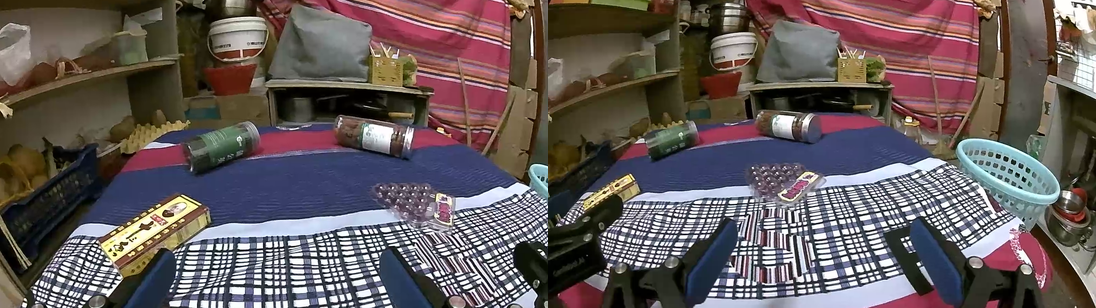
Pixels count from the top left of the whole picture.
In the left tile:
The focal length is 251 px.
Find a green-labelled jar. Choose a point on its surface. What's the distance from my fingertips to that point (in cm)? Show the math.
Where the fingertips would meet: pixel (275, 246), depth ≈ 13.1 cm
Green-labelled jar: pixel (221, 147), depth ≈ 38.7 cm
Forward = object depth − fingertip depth = 38.7 − 13.1 = 25.6 cm
Right of the fingertips ≈ -8.7 cm
Down from the fingertips ≈ -8.8 cm
Distance = √(forward² + right² + down²) = √(25.6² + (-8.7)² + (-8.8)²) = 28.4 cm
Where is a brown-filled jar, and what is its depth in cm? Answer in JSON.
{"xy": [374, 136], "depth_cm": 40.5}
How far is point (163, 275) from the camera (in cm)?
9.2
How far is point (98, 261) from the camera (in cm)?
20.9
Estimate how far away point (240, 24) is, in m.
1.013
